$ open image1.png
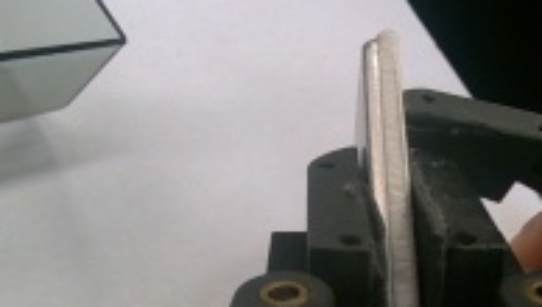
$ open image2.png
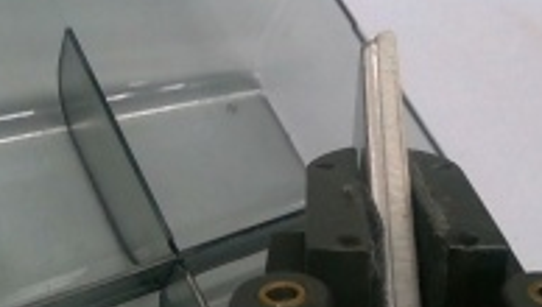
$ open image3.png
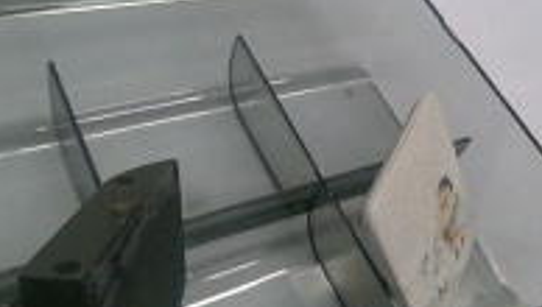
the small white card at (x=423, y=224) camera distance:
16.7 centimetres
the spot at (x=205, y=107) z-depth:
21.2 centimetres
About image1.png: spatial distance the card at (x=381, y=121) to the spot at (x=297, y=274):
4.0 centimetres
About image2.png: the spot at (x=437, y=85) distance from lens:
23.3 centimetres
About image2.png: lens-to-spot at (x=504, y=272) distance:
7.5 centimetres
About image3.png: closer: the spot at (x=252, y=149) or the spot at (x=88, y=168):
the spot at (x=88, y=168)
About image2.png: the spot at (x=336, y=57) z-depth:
16.2 centimetres
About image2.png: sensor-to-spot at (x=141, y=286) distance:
12.9 centimetres
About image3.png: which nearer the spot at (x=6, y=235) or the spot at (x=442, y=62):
the spot at (x=6, y=235)
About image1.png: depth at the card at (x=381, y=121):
10.5 centimetres
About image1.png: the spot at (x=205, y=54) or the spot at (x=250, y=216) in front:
the spot at (x=250, y=216)
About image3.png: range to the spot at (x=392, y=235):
15.2 centimetres
